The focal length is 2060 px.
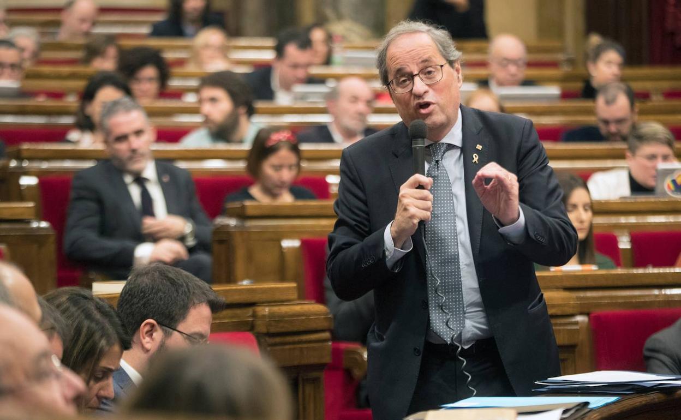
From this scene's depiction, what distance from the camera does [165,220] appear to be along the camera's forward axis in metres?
7.99

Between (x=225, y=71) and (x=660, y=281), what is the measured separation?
4990 millimetres

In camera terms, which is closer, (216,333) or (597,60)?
(216,333)

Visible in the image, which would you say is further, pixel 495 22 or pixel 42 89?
pixel 495 22

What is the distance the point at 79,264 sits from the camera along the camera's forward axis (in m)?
7.88

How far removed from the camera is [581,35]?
18.8 metres

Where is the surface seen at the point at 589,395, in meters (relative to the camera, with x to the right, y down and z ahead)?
(0.47, 0.35, 3.87)

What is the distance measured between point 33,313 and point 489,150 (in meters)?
1.48

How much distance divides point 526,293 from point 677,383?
479 millimetres

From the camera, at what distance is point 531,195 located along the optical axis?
4.42 metres

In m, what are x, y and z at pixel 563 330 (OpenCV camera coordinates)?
(0.57, 0.31, 5.24)

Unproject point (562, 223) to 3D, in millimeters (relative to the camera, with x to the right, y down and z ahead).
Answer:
(458, 28, 4262)

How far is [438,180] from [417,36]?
32 cm

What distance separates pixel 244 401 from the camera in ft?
6.23

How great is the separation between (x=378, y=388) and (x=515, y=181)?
2.06ft

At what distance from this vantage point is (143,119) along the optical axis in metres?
8.27

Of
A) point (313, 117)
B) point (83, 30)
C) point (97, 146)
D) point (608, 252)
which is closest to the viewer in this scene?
point (608, 252)

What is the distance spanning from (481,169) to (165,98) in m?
9.52

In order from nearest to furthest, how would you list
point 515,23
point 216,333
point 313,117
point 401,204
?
point 401,204 < point 216,333 < point 313,117 < point 515,23

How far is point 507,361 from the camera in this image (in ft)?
13.8

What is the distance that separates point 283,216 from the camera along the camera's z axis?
23.7 feet

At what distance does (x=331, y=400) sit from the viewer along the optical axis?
5.91 metres
